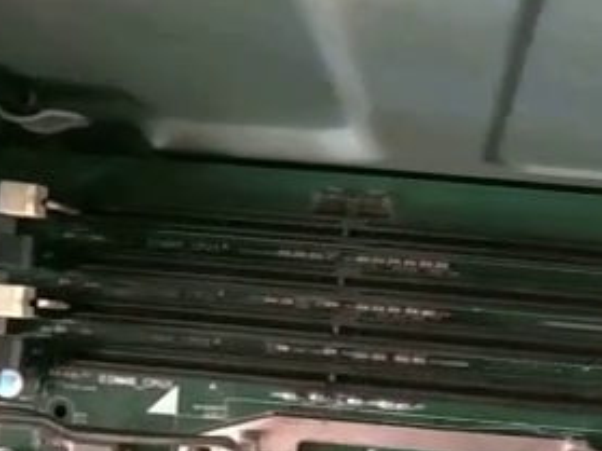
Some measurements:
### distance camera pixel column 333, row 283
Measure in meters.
0.183 m.

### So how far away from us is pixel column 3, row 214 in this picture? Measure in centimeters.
19.3 cm.

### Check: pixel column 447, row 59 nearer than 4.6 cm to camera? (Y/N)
N.

